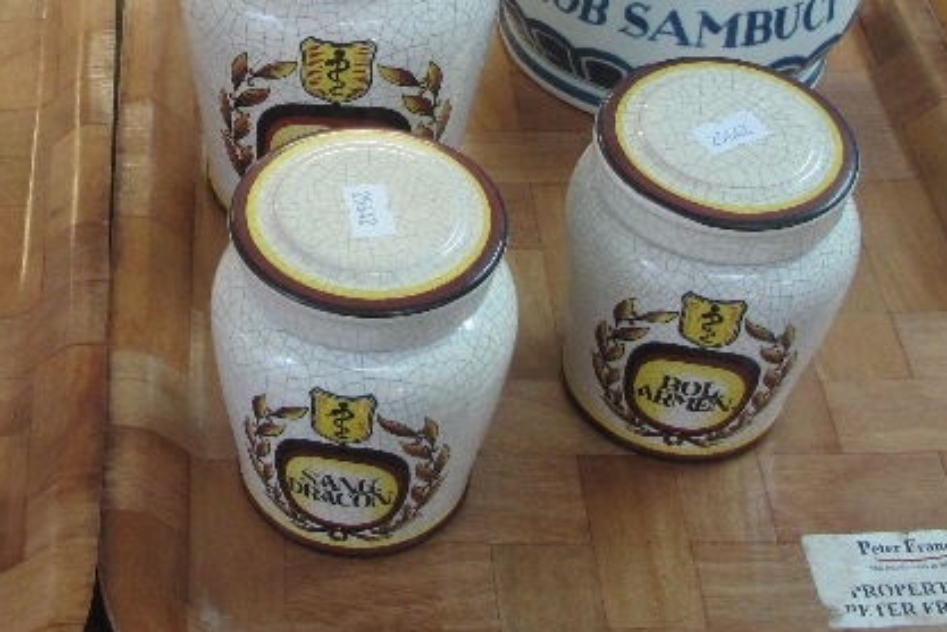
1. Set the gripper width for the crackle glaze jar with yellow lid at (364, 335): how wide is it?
About 92 millimetres
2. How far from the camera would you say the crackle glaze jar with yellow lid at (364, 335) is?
About 711 millimetres
